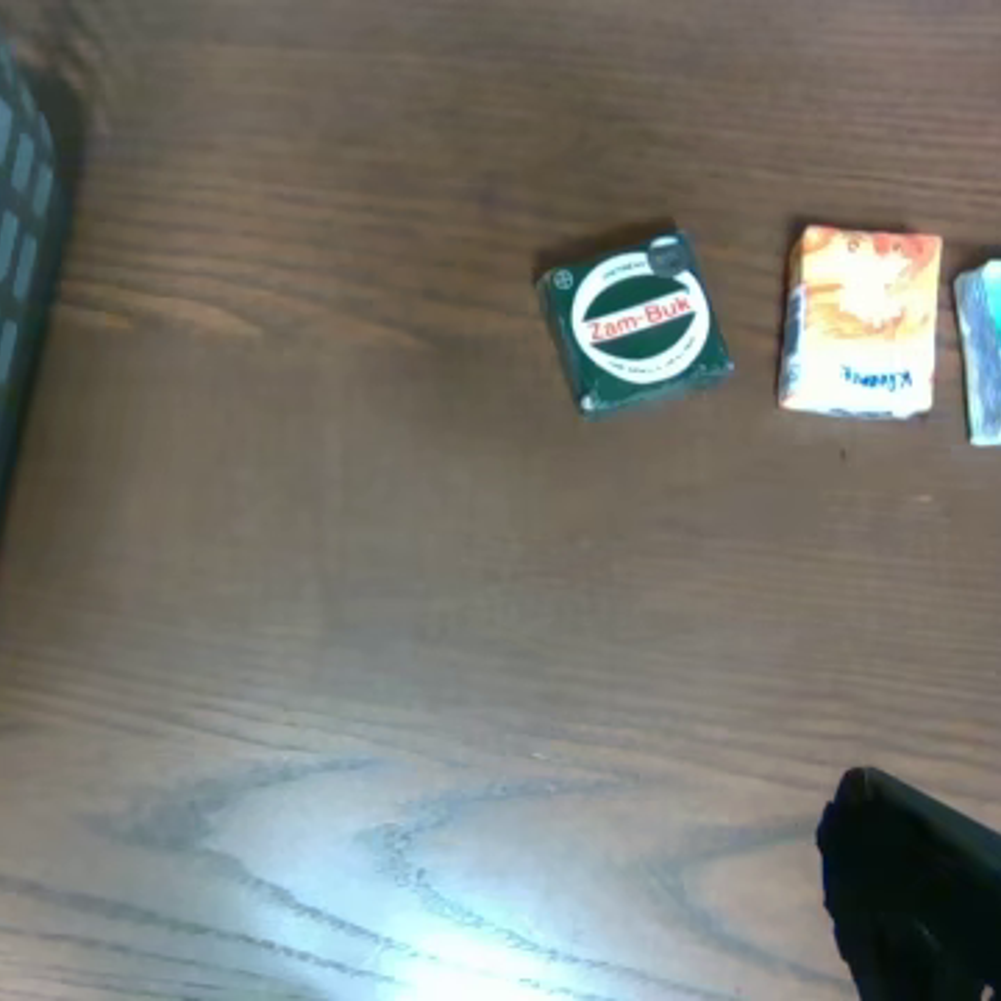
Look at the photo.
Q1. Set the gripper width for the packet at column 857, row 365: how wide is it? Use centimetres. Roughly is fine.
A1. approximately 6 centimetres

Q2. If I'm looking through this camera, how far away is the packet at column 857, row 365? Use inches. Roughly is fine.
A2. approximately 14 inches

